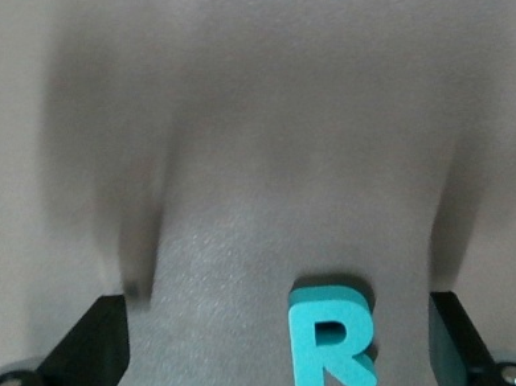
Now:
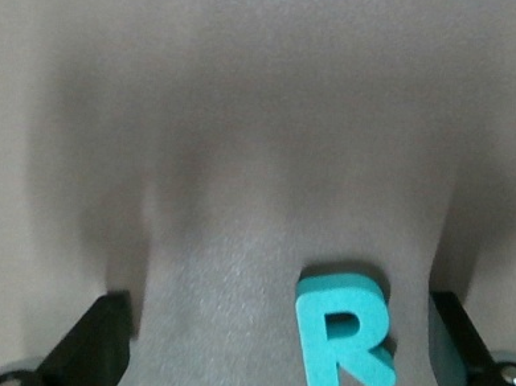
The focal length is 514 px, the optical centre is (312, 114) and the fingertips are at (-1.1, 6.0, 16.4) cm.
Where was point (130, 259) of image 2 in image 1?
[131, 257]
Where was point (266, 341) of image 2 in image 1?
[257, 345]
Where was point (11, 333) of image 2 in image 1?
[14, 331]
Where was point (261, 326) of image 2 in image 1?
[254, 331]
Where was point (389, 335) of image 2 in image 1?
[373, 342]
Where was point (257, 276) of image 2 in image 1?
[253, 285]
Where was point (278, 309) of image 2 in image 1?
[271, 316]
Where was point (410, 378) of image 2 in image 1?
[389, 382]
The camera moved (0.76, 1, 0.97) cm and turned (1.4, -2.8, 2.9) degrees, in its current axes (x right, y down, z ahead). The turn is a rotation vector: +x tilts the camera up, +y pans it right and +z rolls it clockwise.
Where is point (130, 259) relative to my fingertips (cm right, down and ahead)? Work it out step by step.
Same point in image 1: (131, 257)
Lens distortion: small
With the camera's turn undone = (131, 257) rotated by (-1.4, 2.8, -2.9) degrees = (165, 277)
Parallax in x = 165 - 130 = 35 px
Pixels from centre = 165 - 312 = -147 px
Depth = (focal length * move right - pixels from centre * move ahead) / parallax = (514 * 0.76 - (-147) * 0.97) / 35 = (390.64 - (-142.59)) / 35 = 533.23 / 35 = 15.2 cm
Right of the camera = (x - centre x) * depth / focal length = (130 - 312) * 15.2 / 514 = -5.4 cm
Down from the camera = (y - centre y) * depth / focal length = (259 - 114) * 15.2 / 514 = 4.3 cm
From the fingertips = (right, down, depth) - fingertips = (-5.4, 4.3, 15.2) - (-1.1, 6.0, 16.4) = (-4.3, -1.7, -1.2) cm
Between the fingers? maybe
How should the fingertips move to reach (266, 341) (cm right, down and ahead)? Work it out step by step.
Same point in image 1: (257, 345)
Lens distortion: small
With the camera's turn undone = (257, 345) rotated by (-1.4, 2.8, -2.9) degrees = (294, 361)
Parallax in x = 294 - 266 = 28 px
Pixels from centre = 294 - 312 = -18 px
Depth = (focal length * move right - pixels from centre * move ahead) / parallax = (514 * 0.76 - (-18) * 0.97) / 28 = (390.64 - (-17.46)) / 28 = 408.1 / 28 = 14.6 cm
Right of the camera = (x - centre x) * depth / focal length = (266 - 312) * 14.6 / 514 = -1.3 cm
Down from the camera = (y - centre y) * depth / focal length = (341 - 114) * 14.6 / 514 = 6.4 cm
From the fingertips = (right, down, depth) - fingertips = (-1.3, 6.4, 14.6) - (-1.1, 6.0, 16.4) = (-0.2, 0.4, -1.8) cm
Between the fingers? yes
